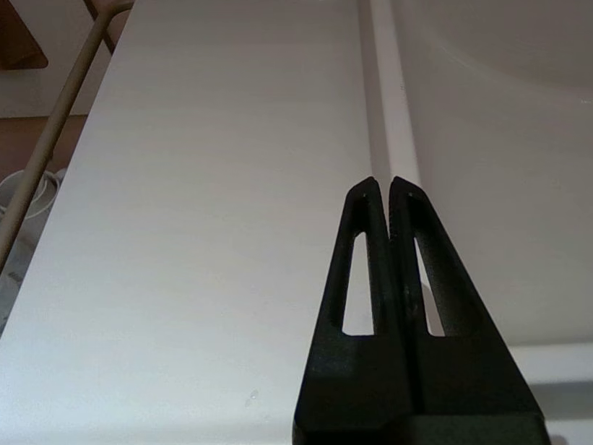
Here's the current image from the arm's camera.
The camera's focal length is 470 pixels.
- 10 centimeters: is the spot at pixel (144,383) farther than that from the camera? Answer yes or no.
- Yes
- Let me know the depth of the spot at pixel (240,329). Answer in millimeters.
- 285 millimeters.
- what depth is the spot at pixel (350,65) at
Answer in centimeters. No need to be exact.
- Looks like 42 centimeters.
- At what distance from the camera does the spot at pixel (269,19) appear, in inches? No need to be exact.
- It's 19 inches away.
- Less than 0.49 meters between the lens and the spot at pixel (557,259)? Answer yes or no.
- Yes
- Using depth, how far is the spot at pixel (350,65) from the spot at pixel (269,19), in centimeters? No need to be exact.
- Looks like 12 centimeters.
